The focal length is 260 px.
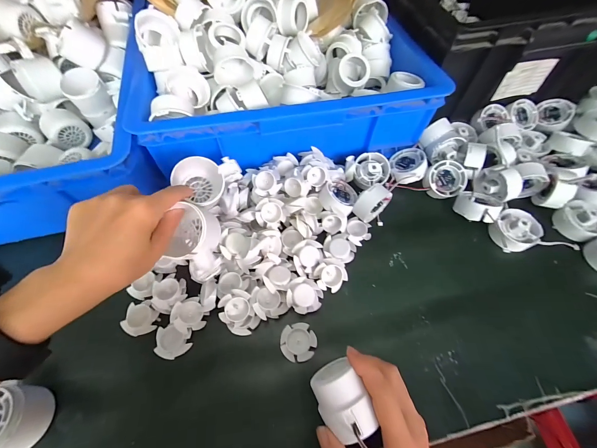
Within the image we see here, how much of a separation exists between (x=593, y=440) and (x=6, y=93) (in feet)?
6.008

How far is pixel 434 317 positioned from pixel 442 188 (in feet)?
0.609

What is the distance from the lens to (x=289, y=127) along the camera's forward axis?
13.55 inches

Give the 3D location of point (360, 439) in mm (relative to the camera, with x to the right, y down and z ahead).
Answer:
(49, 171, 210)

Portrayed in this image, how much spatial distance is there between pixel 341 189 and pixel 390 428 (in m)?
0.277

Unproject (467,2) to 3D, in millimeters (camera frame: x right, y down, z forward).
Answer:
(413, -541, 643)

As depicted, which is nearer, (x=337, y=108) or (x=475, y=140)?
(x=337, y=108)

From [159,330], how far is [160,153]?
0.722ft

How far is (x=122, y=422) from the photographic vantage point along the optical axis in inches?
10.83

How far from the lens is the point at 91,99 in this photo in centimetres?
42.8

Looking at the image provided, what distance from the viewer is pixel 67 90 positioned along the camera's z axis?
1.356 ft

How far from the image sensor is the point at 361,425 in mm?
215

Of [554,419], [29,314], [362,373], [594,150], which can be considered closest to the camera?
[29,314]

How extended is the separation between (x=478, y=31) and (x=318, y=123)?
23.3 centimetres

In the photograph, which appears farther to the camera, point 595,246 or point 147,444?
point 595,246

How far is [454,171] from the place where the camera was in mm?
386

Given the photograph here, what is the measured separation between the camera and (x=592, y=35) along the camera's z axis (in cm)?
35.9

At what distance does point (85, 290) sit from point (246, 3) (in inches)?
16.54

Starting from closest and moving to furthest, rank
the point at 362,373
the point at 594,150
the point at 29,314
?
the point at 29,314 < the point at 362,373 < the point at 594,150

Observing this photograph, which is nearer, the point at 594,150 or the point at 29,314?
the point at 29,314

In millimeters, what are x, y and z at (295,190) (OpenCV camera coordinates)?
(-5, -49, 375)

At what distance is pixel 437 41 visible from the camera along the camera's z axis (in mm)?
363

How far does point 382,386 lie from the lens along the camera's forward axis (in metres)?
0.224
